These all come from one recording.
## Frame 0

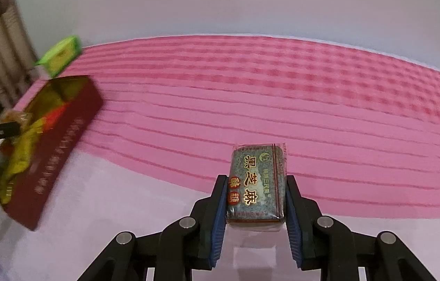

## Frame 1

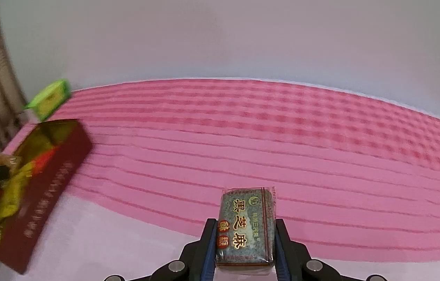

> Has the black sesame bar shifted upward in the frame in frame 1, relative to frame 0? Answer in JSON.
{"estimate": "no"}
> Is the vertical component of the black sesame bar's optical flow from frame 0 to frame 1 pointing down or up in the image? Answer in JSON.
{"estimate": "down"}
